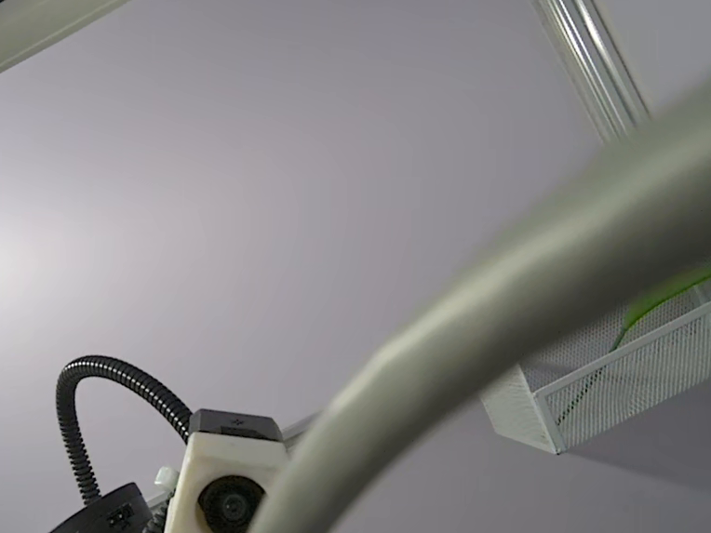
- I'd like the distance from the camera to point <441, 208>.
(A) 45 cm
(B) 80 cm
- (B)
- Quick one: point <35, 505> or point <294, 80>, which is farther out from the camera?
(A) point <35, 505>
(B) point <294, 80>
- (B)
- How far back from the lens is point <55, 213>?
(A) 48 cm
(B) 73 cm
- (B)
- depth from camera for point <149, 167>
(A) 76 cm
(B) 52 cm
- (A)
